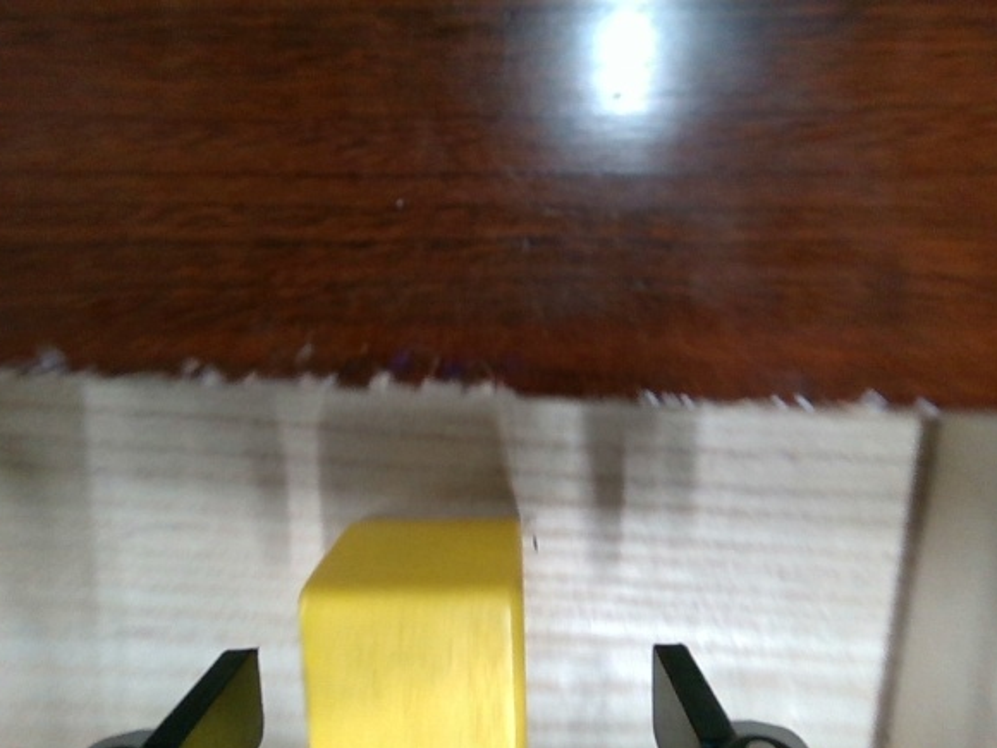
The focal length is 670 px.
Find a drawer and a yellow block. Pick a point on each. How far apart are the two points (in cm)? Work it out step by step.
Drawer: pixel (721, 535), depth ≈ 19.1 cm
Yellow block: pixel (415, 659), depth ≈ 13.9 cm
Offset in the image plane ≈ 8.3 cm
Depth offset = 19.1 - 13.9 = 5.2 cm
Straight-line distance = √(offset in the image plane² + depth offset²) = √(8.3² + 5.2²) = 9.8 cm
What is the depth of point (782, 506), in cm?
18.9
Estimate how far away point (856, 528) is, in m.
0.189
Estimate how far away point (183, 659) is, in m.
0.199
